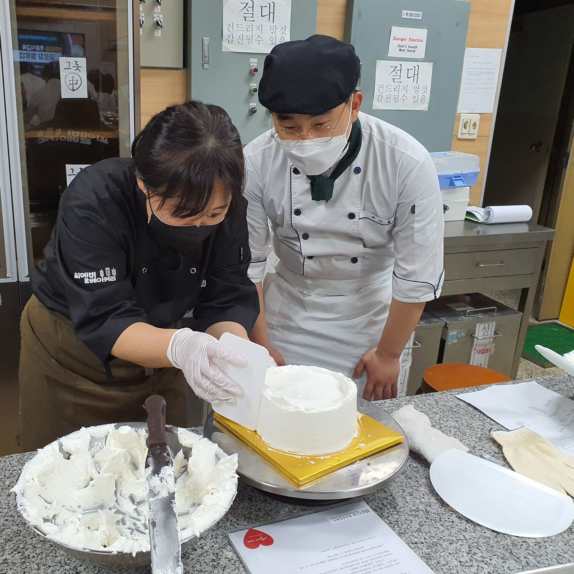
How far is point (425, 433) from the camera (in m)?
0.974
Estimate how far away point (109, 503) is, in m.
0.704
